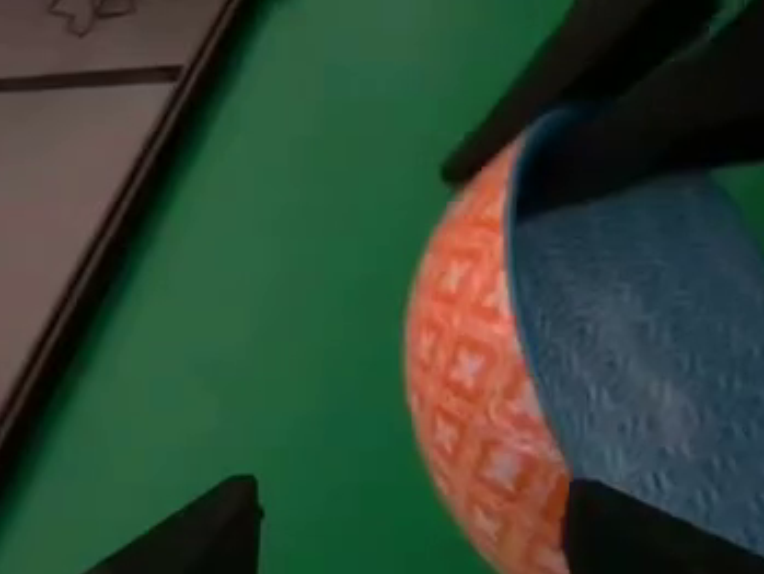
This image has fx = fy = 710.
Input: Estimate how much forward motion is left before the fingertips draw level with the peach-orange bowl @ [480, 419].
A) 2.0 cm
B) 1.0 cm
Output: A
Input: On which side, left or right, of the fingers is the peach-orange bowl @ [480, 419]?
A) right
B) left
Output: A
